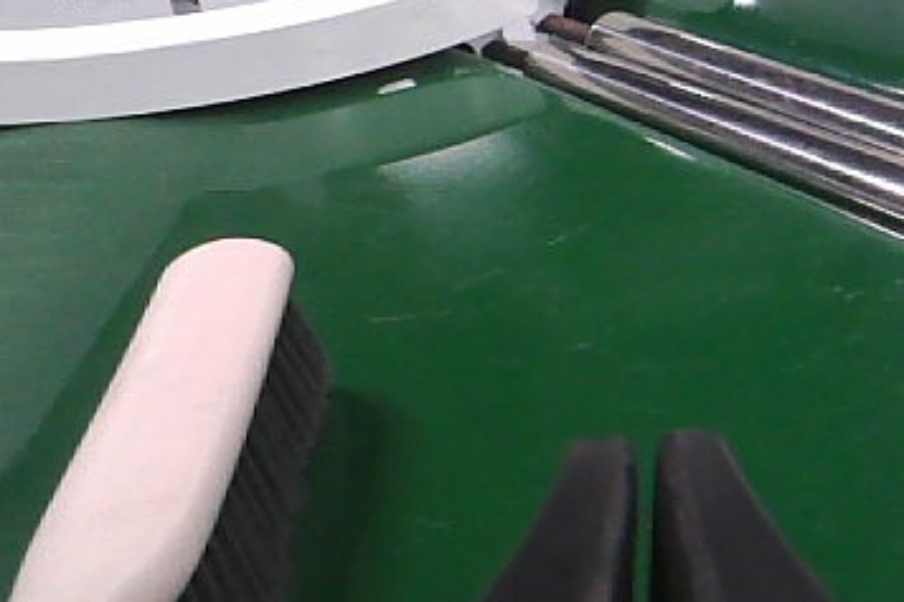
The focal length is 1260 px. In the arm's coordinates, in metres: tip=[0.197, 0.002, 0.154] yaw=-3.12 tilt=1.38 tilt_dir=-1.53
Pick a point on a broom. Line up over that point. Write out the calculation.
Broom: pixel (130, 476)
Where the gripper would land: below the image
Gap right in the image ≈ -0.115 m
Gap up in the image ≈ 0.115 m
Image right, in the arm's axes = (cos(yaw), sin(yaw)) = (cos(-3.12), sin(-3.12)) = (-1.000, -0.022)
Image up, in the arm's axes = (-sin(yaw), cos(yaw)) = (0.022, -1.000)
Move = gap right · image right + gap up · image up = -0.115 · (-1.000, -0.022) + 0.115 · (0.022, -1.000) = (0.118, -0.112) m
Goal = tip + move = (0.197, 0.002) + (0.118, -0.112) = (0.315, -0.110) m
Length of the move = √(0.118² + (-0.112)²) = 0.163 m
Lined up already (within 0.02 m)? 0.163 ≥ 0.02, so no
